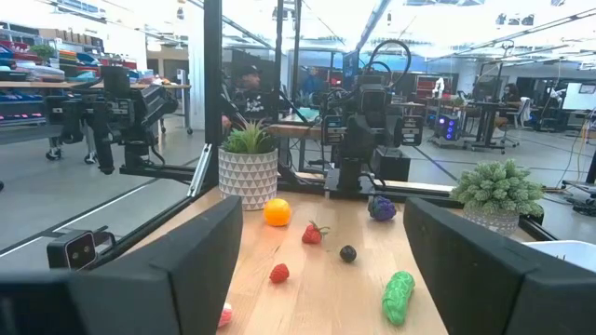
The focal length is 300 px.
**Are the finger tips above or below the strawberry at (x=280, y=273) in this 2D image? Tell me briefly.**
In the 2D image, the finger tips are above the strawberry at (x=280, y=273).

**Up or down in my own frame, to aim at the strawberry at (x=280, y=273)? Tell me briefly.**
Go down to aim at the strawberry at (x=280, y=273).

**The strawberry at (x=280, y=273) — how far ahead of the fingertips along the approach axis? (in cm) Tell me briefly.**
Estimated 24.0 centimeters.

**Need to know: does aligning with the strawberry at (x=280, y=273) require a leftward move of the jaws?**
yes

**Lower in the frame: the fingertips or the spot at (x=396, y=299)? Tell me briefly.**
In the frame, the spot at (x=396, y=299) appears lower than the fingertips.

